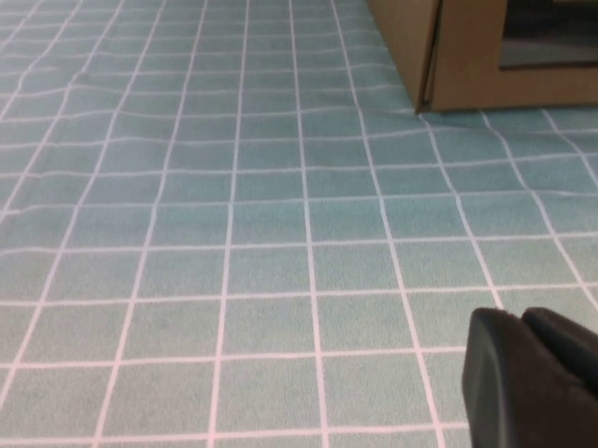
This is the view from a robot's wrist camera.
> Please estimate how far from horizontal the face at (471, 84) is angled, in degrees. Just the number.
86
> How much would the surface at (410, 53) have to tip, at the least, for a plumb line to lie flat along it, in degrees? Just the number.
0
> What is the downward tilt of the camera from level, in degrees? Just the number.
40
